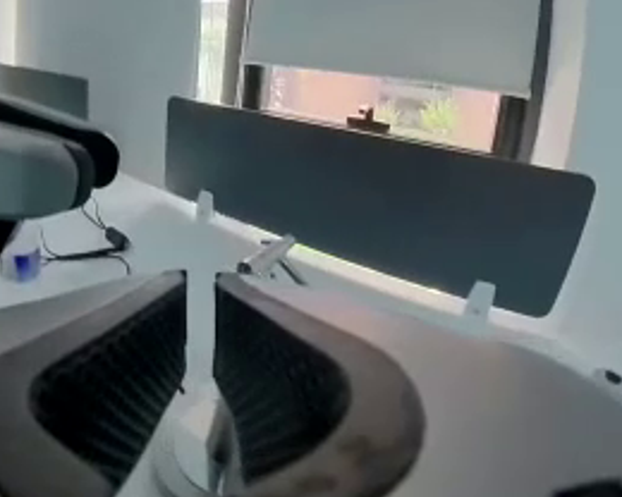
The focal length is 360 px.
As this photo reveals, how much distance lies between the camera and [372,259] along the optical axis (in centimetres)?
68.8

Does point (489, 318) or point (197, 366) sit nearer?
point (197, 366)

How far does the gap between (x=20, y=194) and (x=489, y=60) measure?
0.875 metres

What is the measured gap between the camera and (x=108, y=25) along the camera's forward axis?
3.107 ft

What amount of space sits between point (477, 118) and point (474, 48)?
19.1cm

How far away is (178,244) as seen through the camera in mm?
687

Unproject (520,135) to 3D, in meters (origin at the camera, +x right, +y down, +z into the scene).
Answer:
(0.486, -0.219, 0.790)

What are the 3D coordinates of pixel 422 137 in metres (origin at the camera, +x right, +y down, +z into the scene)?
(0.296, -0.269, 0.930)

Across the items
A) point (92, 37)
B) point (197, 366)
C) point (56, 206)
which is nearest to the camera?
point (56, 206)

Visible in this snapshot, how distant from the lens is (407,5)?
702mm

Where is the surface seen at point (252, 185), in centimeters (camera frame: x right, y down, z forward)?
(-11.5, -12.4, 72.7)

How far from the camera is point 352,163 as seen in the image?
0.625m

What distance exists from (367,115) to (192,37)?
0.550 m

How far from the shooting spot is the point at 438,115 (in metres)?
0.893

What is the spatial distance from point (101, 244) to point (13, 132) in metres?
0.610

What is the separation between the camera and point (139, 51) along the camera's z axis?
0.947 meters

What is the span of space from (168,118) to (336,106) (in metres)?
0.472

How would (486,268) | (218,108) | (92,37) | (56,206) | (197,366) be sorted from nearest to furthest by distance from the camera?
(56,206) → (197,366) → (486,268) → (218,108) → (92,37)

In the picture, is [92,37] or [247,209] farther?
[92,37]

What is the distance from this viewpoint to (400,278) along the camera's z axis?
0.681 m

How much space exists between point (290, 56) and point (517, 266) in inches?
26.85

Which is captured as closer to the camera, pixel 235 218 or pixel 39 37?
pixel 235 218

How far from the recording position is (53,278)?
19.74 inches
